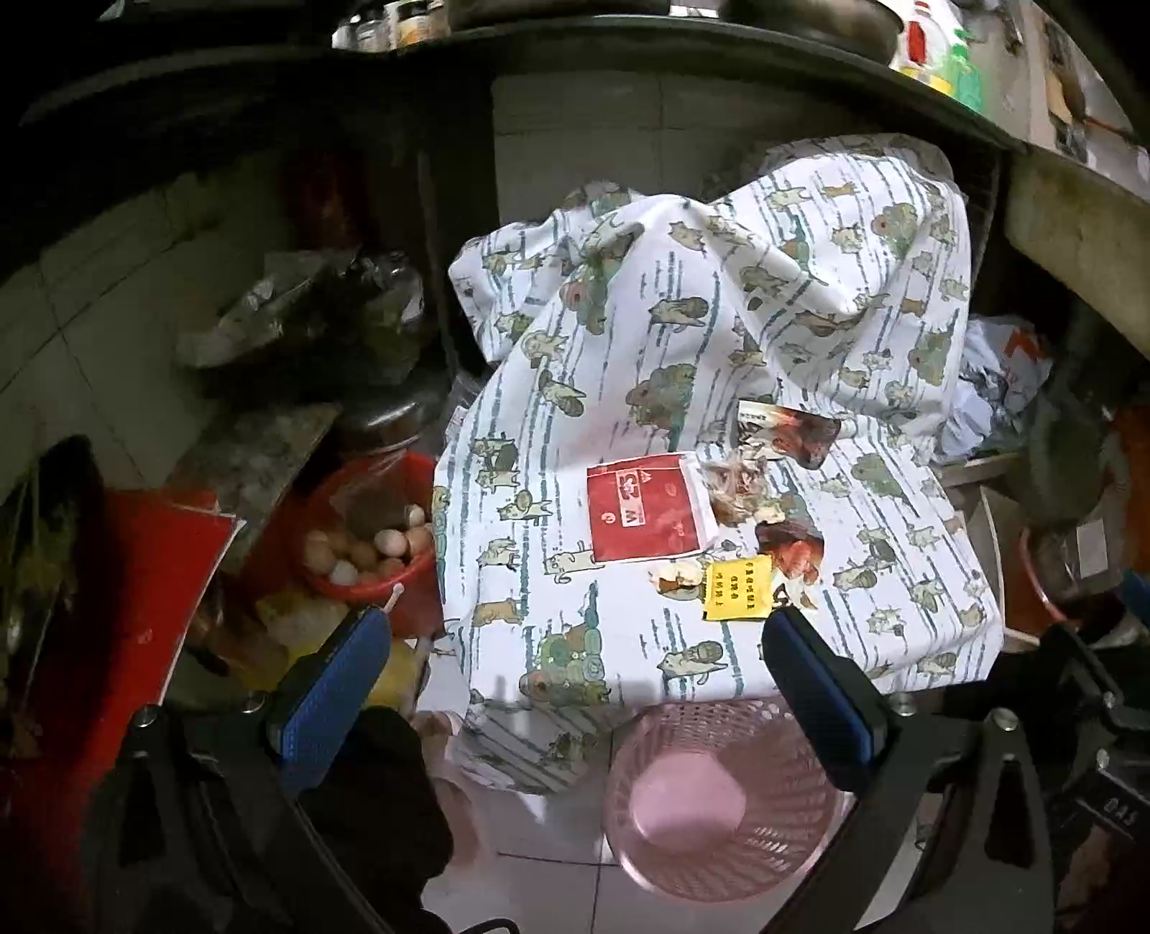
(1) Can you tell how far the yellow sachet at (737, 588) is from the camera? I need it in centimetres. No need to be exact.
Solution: 34cm
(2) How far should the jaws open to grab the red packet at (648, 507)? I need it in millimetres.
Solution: 114mm
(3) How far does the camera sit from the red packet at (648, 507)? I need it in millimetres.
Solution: 411mm
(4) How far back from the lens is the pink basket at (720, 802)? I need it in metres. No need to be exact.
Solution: 0.47m
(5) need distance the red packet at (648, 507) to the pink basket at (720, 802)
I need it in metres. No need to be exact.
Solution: 0.45m
